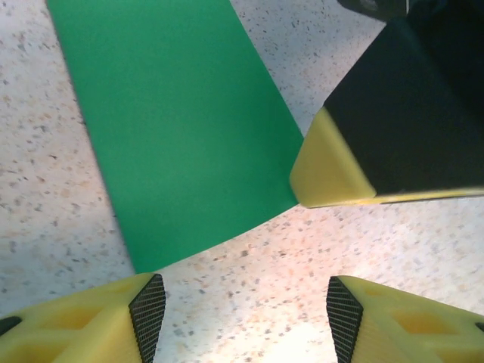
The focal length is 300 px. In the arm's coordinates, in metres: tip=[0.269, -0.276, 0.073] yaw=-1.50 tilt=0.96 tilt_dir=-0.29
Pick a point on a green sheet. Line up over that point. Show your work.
Green sheet: pixel (195, 136)
Going straight down, the gripper lands at: (191, 294)
Gap right in the picture ≈ -0.006 m
Gap up in the picture ≈ 0.087 m
Picture right, in the arm's axes = (cos(yaw), sin(yaw)) = (cos(-1.50), sin(-1.50)) = (0.071, -0.997)
Picture up, in the arm's axes = (-sin(yaw), cos(yaw)) = (0.997, 0.071)
Move = gap right × picture right + gap up × picture up = -0.006 × (0.071, -0.997) + 0.087 × (0.997, 0.071) = (0.086, 0.012) m
Goal = tip + move = (0.269, -0.276) + (0.086, 0.012) = (0.355, -0.264) m
Distance to move = √(0.086² + 0.012²) = 0.087 m
Lined up before the move (within 0.02 m)? 0.087 ≥ 0.02, so no
